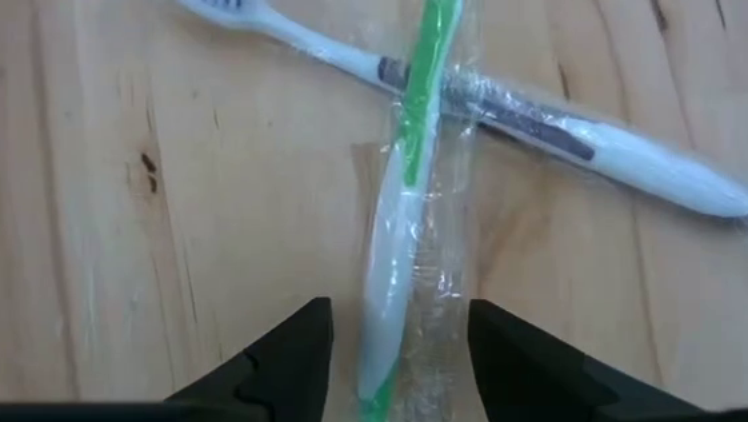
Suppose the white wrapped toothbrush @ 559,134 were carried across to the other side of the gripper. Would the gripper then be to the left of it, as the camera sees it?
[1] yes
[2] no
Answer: 2
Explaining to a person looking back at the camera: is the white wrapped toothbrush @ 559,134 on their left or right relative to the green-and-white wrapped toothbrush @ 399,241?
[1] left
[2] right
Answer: 1
